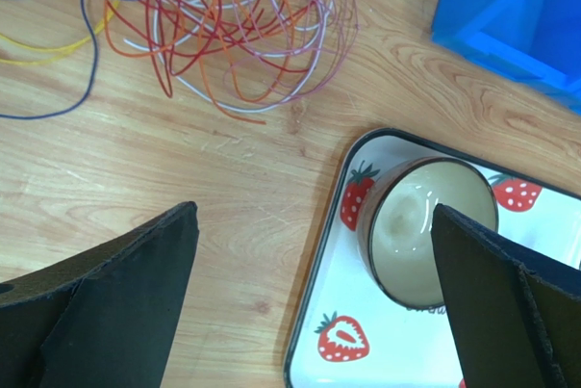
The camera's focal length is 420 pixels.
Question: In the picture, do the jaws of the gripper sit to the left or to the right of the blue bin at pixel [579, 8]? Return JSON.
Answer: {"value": "left"}

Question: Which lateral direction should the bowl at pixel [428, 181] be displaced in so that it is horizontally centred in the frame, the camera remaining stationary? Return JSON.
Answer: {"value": "left"}

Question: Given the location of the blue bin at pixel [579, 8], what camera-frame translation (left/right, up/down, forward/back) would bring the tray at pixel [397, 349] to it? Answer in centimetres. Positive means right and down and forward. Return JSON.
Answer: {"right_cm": 17.3, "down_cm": -34.3, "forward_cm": -2.4}

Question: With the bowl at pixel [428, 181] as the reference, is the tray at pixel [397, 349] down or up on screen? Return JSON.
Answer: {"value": "down"}

